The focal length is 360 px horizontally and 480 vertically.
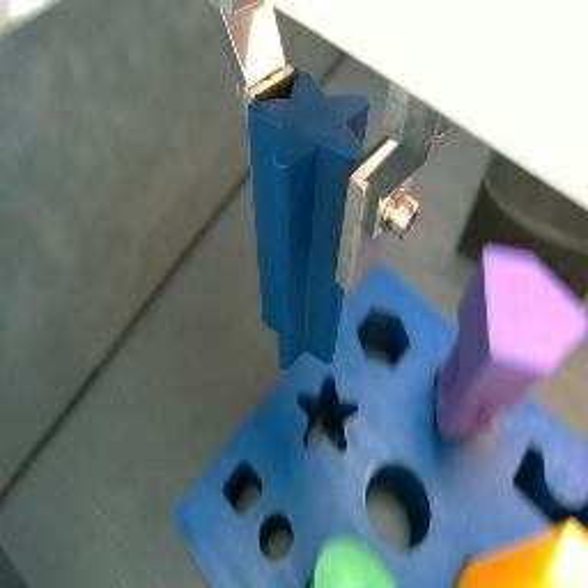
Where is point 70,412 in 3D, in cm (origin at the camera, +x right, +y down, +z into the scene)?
(-19.9, 7.9, 32.6)

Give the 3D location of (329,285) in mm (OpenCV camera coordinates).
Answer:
(18, -3, 149)

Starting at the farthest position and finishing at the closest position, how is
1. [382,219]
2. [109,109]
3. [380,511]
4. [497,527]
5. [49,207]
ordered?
[109,109]
[49,207]
[380,511]
[497,527]
[382,219]

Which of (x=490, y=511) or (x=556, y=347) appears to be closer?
(x=556, y=347)

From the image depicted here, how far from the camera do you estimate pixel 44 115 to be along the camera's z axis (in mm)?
316

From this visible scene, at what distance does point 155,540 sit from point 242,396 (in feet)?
0.36

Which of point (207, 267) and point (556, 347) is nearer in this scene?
point (556, 347)

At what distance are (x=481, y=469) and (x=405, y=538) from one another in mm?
69

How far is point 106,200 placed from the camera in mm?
348

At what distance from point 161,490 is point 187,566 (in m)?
0.05

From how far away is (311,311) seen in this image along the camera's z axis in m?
0.17

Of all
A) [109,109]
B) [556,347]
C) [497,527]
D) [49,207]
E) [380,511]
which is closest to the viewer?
[556,347]

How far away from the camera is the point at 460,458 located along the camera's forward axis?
0.25 meters

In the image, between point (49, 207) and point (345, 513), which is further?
point (49, 207)

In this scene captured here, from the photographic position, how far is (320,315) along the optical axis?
165mm

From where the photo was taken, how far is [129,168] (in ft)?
1.19

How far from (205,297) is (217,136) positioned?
0.496ft

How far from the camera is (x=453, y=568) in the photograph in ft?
0.73

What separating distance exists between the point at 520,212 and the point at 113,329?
452mm

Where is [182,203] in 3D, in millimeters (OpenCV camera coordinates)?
(-116, -78, 398)

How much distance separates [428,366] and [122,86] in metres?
0.35

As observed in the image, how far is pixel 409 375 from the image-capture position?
0.28 metres

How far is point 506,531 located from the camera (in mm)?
230
